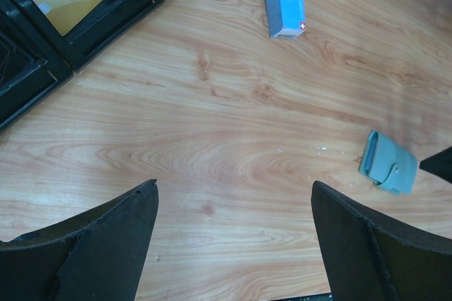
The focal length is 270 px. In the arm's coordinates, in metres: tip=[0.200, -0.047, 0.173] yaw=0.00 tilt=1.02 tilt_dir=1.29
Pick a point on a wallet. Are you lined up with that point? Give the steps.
Wallet: at (387, 165)
Spot straight below the gripper: (170, 177)
Gap right in the picture ≈ 0.342 m
Gap up in the picture ≈ 0.021 m
Picture right, in the arm's axes = (cos(yaw), sin(yaw)) = (cos(0.00), sin(0.00)) = (1.000, 0.000)
Picture up, in the arm's axes = (-sin(yaw), cos(yaw)) = (0.000, 1.000)
Move = gap right * picture right + gap up * picture up = 0.342 * (1.000, 0.000) + 0.021 * (0.000, 1.000) = (0.342, 0.021) m
Target = tip + move = (0.200, -0.047) + (0.342, 0.021) = (0.542, -0.026) m
Distance to move = sqrt(0.342^2 + 0.021^2) = 0.343 m
Lined up (within 0.02 m)? 0.343 >= 0.02, so no
